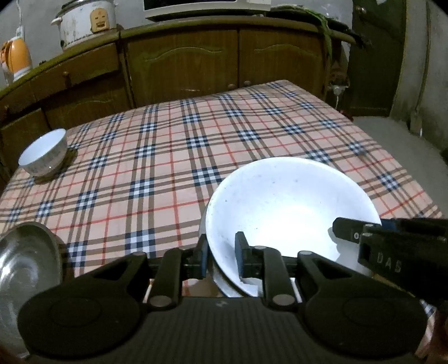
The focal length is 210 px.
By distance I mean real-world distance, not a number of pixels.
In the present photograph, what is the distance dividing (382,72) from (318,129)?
1.717 metres

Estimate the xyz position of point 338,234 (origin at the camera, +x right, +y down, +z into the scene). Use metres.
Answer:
(0.105, 0.039, 0.167)

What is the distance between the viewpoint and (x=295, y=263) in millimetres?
96

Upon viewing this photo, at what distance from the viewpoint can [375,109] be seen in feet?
4.820

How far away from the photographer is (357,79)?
4.022 ft

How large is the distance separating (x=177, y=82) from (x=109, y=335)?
727 millimetres

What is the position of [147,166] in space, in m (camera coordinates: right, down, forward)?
(-0.126, -0.041, 0.333)

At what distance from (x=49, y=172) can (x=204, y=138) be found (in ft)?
1.077

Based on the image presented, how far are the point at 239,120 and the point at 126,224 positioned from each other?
12.42 inches

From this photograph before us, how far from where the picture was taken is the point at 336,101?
732 millimetres

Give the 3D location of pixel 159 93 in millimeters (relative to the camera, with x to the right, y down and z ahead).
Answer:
(-222, -335, 641)

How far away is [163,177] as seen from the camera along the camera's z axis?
0.311 m

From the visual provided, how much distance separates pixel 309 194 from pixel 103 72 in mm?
693

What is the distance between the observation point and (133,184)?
0.991ft

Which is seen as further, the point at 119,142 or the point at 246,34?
the point at 246,34

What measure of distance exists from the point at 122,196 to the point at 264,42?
2.176 feet

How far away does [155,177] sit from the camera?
31.1 centimetres

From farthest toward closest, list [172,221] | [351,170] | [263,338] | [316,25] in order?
[316,25]
[351,170]
[172,221]
[263,338]

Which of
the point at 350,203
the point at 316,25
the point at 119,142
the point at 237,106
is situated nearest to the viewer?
the point at 350,203

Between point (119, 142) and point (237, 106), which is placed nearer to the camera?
point (119, 142)

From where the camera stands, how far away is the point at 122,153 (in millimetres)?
365

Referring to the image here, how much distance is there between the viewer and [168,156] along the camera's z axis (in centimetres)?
35.0

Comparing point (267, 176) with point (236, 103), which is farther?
point (236, 103)
